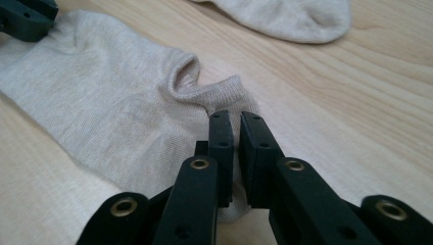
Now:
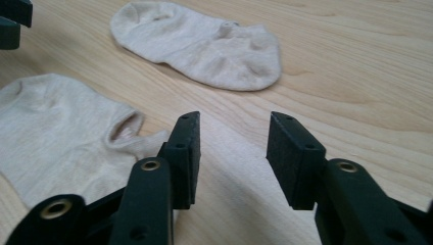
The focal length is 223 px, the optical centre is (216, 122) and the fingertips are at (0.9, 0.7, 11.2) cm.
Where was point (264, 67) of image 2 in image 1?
[331, 16]
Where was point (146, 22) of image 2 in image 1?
out of view
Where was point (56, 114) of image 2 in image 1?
[94, 58]
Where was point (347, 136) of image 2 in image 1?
[428, 104]
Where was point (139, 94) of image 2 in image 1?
[179, 38]
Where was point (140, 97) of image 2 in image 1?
[180, 41]
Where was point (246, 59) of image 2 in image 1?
[308, 5]
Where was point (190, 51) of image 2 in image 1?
out of view
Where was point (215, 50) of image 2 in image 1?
out of view
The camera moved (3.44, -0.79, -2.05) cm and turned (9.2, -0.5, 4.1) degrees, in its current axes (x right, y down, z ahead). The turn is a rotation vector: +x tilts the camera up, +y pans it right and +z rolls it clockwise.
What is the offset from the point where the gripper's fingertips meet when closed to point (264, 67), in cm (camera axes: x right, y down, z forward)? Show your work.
In image 1: (331, 16)
Lens distortion: small
With the camera's turn undone = (331, 16) rotated by (-9.2, 0.5, -4.1) degrees = (320, 49)
Parallax in x = 320 - 264 = 56 px
Pixels from centre = 320 - 216 = 104 px
Depth = (focal length × move right - pixels from centre × move ahead) / parallax = (223 × 3.44 - 104 × (-2.05)) / 56 = (767.12 - (-213.2)) / 56 = 980.32 / 56 = 17.5 cm
Right of the camera = (x - centre x) × depth / focal length = (264 - 216) × 17.5 / 223 = 3.8 cm
Down from the camera = (y - centre y) × depth / focal length = (67 - 122) × 17.5 / 223 = -4.3 cm
Offset = (right, down, depth) - fingertips = (3.8, -4.3, 17.5) - (0.9, 0.7, 11.2) = (2.9, -5.0, 6.3) cm
Would closing now pinch that exact spot? no
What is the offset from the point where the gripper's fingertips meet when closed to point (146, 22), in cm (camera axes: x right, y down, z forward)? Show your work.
In image 1: out of view, so can't triangulate
Depth by eye ≈ 22.3 cm
Right of the camera = (x - centre x) × depth / focal length = (146 - 216) × 22.3 / 223 = -7.0 cm
Down from the camera = (y - centre y) × depth / focal length = (22 - 122) × 22.3 / 223 = -10.0 cm
Offset = (right, down, depth) - fingertips = (-7.0, -10.0, 22.3) - (0.9, 0.7, 11.2) = (-7.9, -10.7, 11.1) cm
Would closing now pinch that exact spot? no
